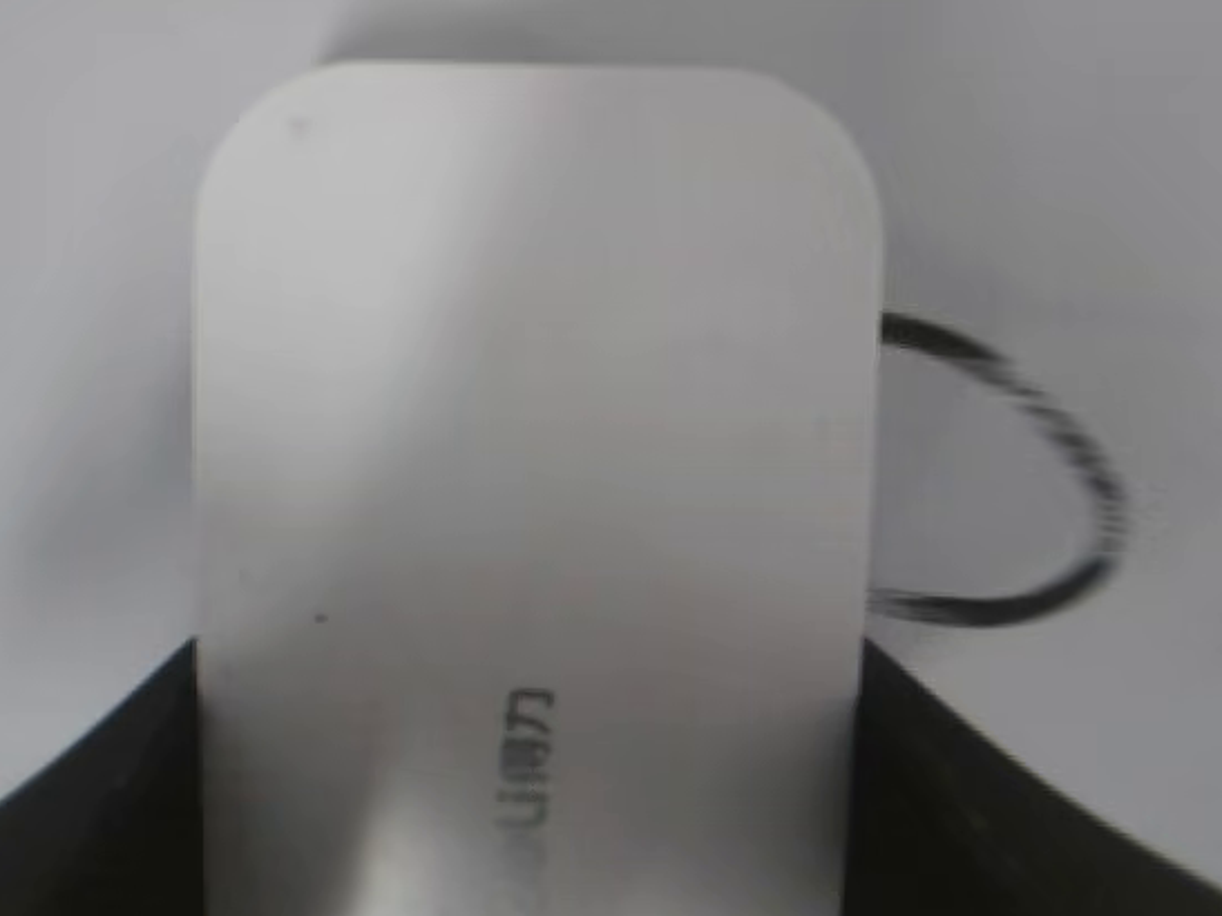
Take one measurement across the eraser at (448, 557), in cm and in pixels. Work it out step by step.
Actual size ≈ 5.8 cm
Endpoints: (202, 557), (867, 557)
Size in pixels = 867 − 202 = 665 px
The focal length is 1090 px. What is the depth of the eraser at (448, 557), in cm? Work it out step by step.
Distance from the camera = focal length × actual size / size in pixels = 1090 × 5.8 / 665 = 9.5 cm
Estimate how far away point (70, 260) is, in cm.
12.8
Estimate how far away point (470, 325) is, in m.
0.09
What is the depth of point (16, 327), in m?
0.13
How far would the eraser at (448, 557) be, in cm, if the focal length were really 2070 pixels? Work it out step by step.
Distance from the camera = focal length × actual size / size in pixels = 2070 × 5.8 / 665 = 18.1 cm
